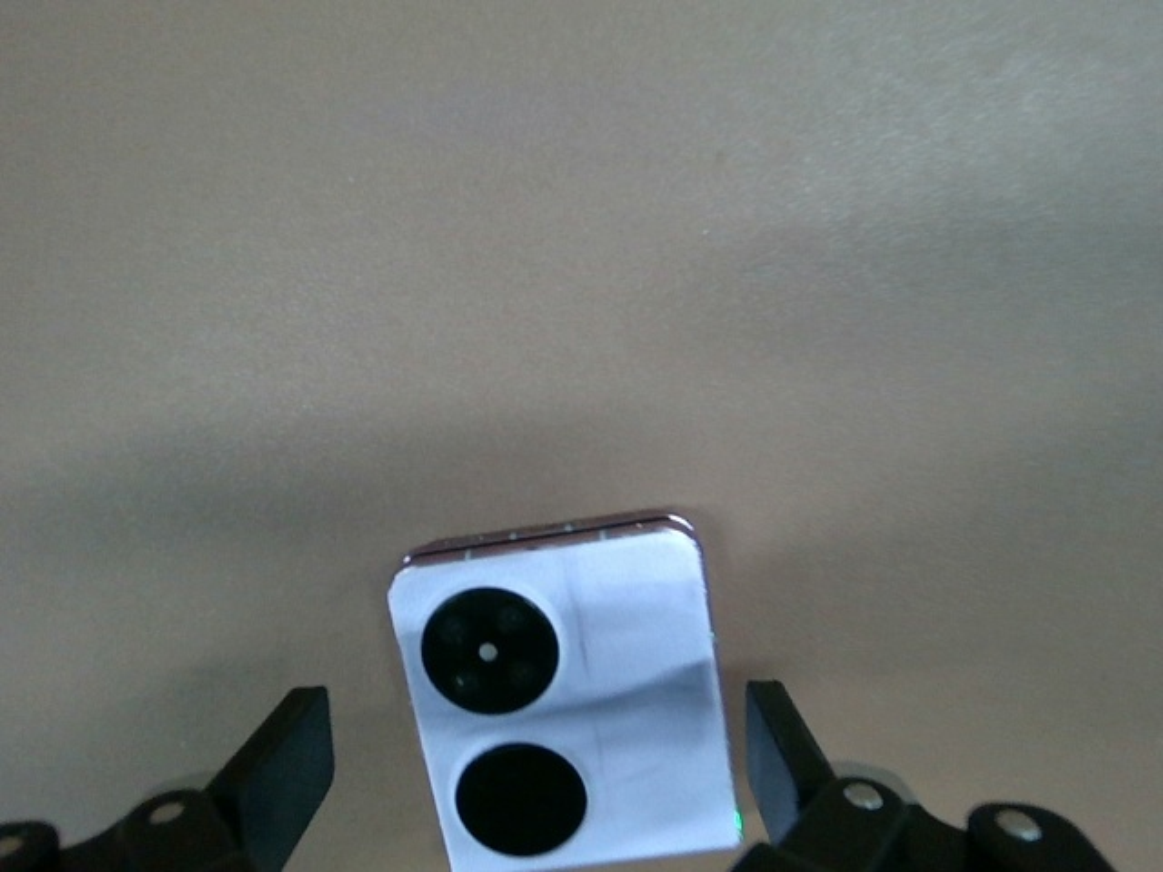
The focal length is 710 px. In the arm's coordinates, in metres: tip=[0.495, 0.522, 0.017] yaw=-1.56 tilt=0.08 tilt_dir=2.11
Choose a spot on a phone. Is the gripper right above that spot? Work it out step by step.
Phone: at (556, 711)
Where the gripper would land: (539, 694)
Offset right in the picture ≈ 0.004 m
Offset up in the picture ≈ -0.003 m
Picture right, in the arm's axes = (cos(yaw), sin(yaw)) = (cos(-1.56), sin(-1.56)) = (0.011, -1.000)
Picture up, in the arm's axes = (-sin(yaw), cos(yaw)) = (1.000, 0.011)
Move = offset right * picture right + offset up * picture up = 0.004 * (0.011, -1.000) + (-0.003) * (1.000, 0.011) = (-0.003, -0.004) m
Target = tip + move = (0.495, 0.522) + (-0.003, -0.004) = (0.492, 0.518) m
Distance to move = sqrt((-0.003)^2 + (-0.004)^2) = 0.005 m
Lined up (within 0.02 m)? 0.005 < 0.02, so yes
